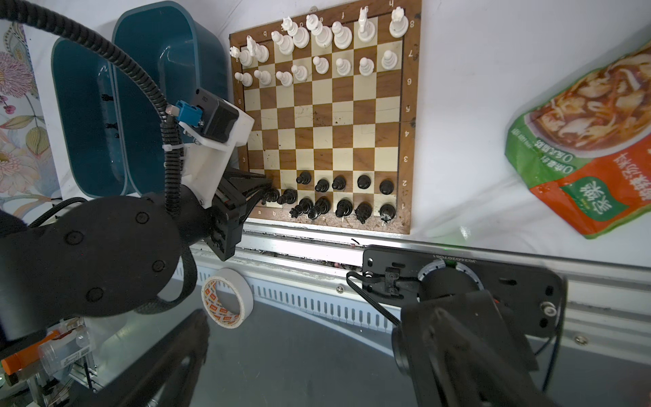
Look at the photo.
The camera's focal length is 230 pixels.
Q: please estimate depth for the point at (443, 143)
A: 24.9 cm
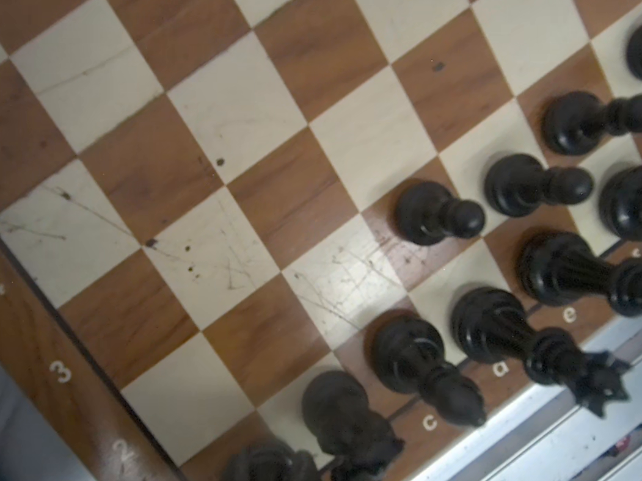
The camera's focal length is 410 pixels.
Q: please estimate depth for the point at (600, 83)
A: 12.4 cm
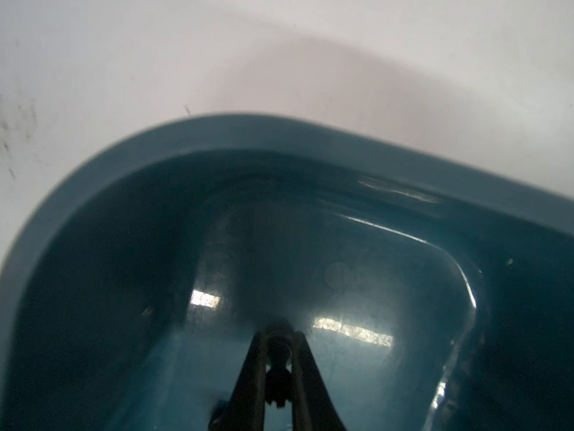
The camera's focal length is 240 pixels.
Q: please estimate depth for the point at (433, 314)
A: 11.4 cm
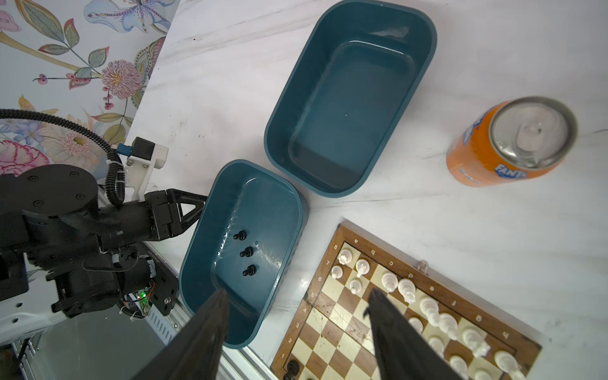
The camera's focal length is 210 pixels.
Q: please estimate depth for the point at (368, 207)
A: 31.5 cm
